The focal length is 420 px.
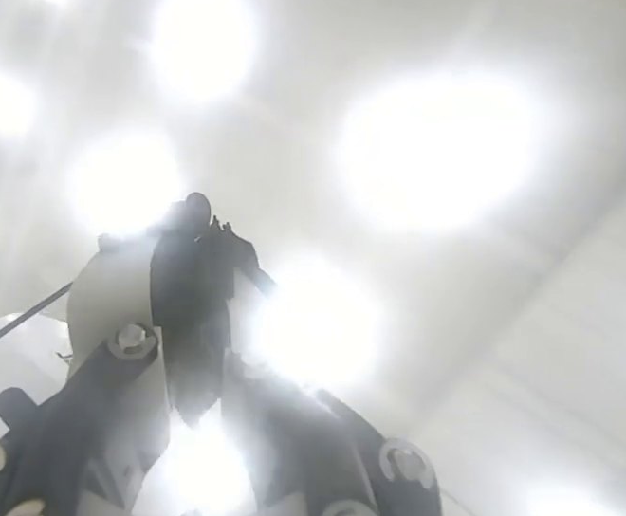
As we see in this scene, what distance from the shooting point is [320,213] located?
238.2 centimetres

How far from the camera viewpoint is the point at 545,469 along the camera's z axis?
7.101 ft

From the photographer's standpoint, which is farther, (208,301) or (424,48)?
(424,48)

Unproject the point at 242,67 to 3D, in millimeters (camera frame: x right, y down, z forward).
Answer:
(-420, -1067, 2314)

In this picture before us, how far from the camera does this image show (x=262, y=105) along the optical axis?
7.654 ft

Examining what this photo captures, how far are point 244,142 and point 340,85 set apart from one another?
57.9cm

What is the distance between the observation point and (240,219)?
252.0cm

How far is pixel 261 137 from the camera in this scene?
2.362 metres

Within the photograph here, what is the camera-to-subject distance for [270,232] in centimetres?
249.1

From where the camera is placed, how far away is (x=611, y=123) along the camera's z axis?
204.3cm

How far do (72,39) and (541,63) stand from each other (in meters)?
2.664

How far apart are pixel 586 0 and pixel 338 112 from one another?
0.999 m

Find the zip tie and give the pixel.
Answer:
(12, 325)

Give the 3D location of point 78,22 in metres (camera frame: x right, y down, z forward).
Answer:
(-1.593, -1.611, 2.518)

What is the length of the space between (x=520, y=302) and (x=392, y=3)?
1.499 m

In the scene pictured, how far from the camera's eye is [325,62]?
2.243m
